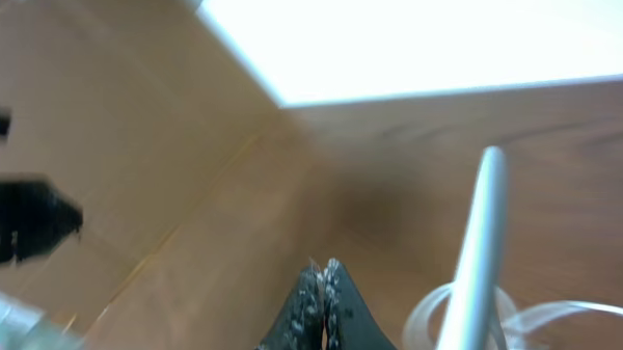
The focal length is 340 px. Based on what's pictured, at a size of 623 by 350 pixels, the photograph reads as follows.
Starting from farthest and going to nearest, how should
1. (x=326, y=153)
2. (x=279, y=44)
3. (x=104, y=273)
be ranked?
(x=104, y=273), (x=279, y=44), (x=326, y=153)

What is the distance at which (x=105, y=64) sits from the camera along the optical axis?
2.606 ft

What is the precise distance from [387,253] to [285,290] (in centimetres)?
16.0

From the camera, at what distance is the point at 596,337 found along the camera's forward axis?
9.24 inches

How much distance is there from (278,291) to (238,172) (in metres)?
0.47

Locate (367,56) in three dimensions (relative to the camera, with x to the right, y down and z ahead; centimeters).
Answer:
(9.8, -20.7, 58.7)

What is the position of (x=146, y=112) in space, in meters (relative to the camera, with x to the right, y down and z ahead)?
(-0.415, -0.157, 0.850)

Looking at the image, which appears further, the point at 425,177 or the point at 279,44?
the point at 279,44

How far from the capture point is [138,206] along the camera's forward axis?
2.848 feet

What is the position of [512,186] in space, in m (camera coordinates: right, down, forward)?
(0.214, 0.012, 0.355)

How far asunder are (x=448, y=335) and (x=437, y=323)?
0.02 m

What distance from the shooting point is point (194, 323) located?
0.56 m

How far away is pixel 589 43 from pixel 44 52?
970 mm

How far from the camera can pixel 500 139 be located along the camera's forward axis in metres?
0.41

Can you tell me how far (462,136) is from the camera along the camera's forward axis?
454mm

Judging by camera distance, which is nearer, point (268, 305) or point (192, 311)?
point (268, 305)

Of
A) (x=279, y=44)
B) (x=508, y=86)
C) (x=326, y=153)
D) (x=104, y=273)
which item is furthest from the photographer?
(x=104, y=273)

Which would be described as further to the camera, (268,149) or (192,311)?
(268,149)

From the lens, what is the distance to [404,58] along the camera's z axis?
53.1cm

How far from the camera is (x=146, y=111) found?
850 mm

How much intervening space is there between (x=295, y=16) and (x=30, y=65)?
592mm

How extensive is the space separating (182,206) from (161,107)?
0.27m

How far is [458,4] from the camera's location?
400 millimetres
